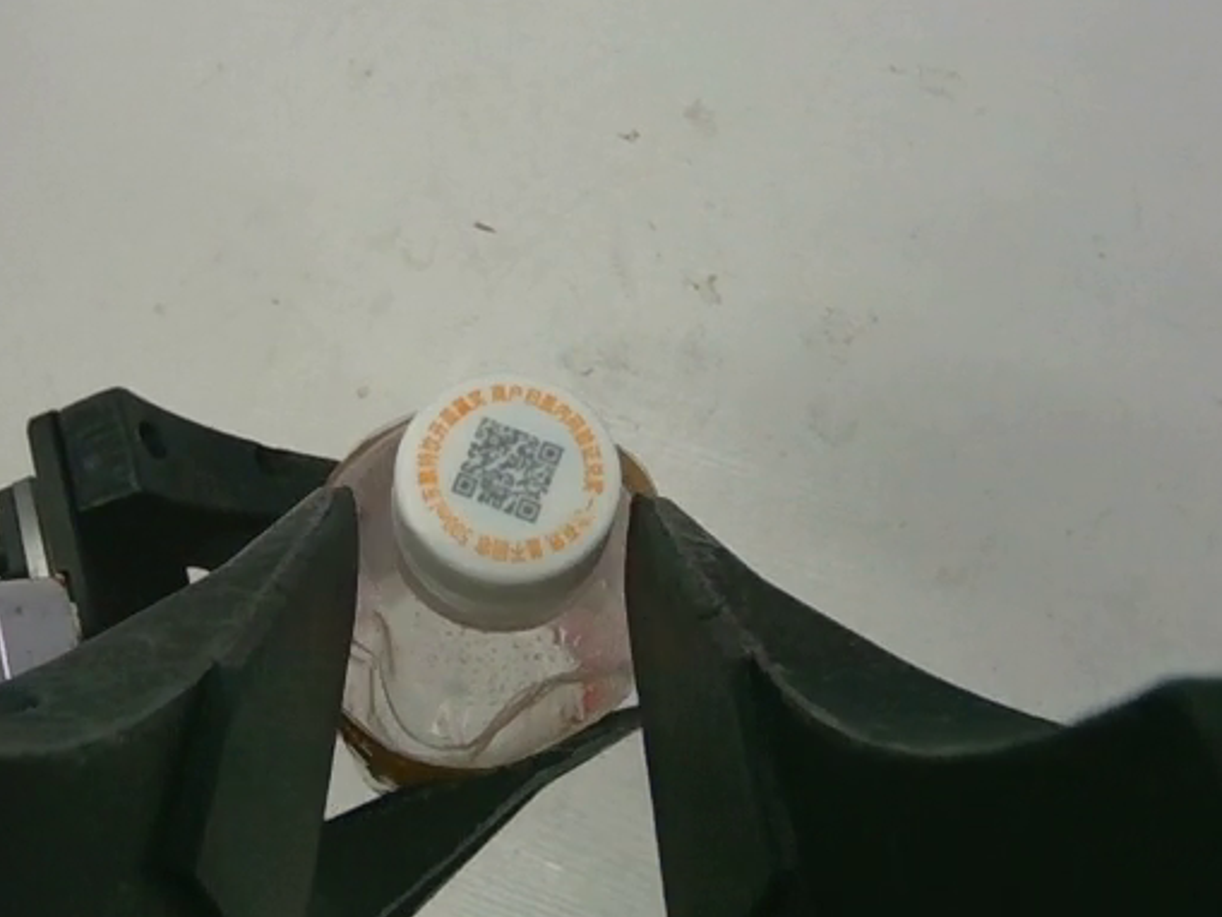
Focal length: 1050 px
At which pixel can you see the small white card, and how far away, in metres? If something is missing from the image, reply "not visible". not visible
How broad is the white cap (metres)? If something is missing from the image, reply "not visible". 0.028
